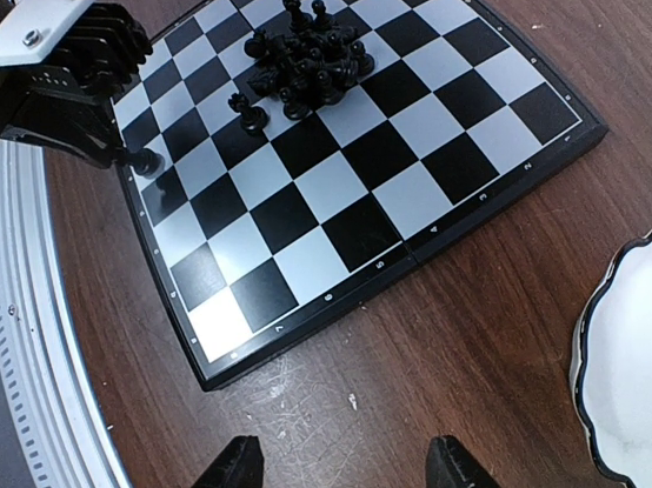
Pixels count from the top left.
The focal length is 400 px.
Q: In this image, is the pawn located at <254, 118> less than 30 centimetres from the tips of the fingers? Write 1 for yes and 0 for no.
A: 1
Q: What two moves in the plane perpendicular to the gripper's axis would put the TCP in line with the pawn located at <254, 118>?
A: 5.3 centimetres to the left, 6.5 centimetres up
